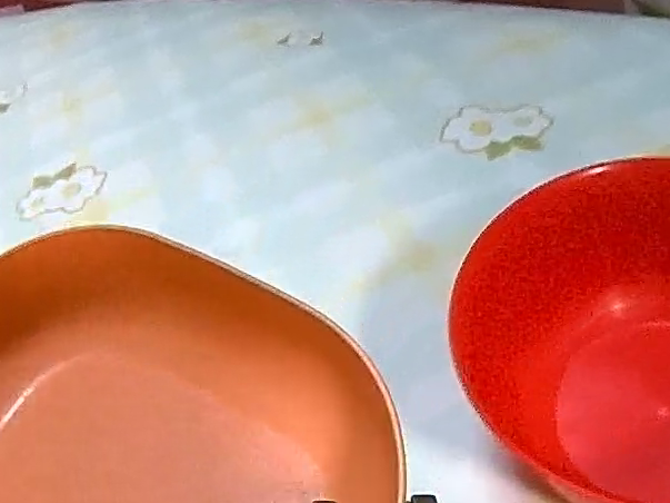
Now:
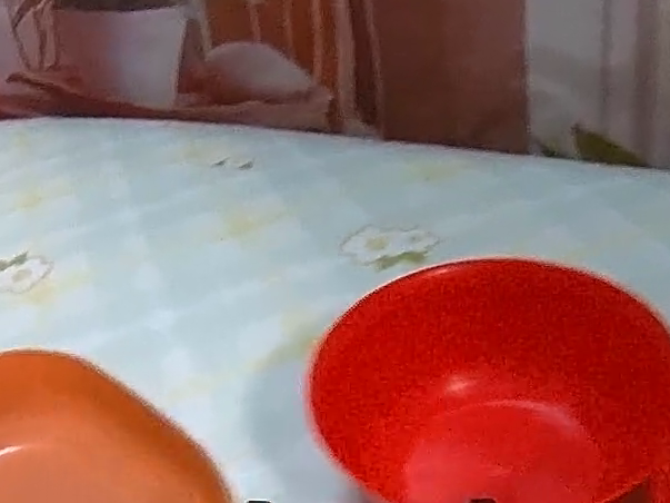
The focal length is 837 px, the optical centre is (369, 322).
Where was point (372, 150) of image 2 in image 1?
[452, 17]
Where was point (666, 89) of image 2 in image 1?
out of view
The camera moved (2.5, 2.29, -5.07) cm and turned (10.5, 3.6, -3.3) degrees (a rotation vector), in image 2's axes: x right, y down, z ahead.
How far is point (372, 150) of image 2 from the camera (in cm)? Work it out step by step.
In image 1: (452, 17)
Lens distortion: too large to triangulate
Depth ≈ 49.5 cm
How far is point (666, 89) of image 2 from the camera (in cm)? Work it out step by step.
In image 1: out of view, so can't triangulate
Depth ≈ 48.8 cm
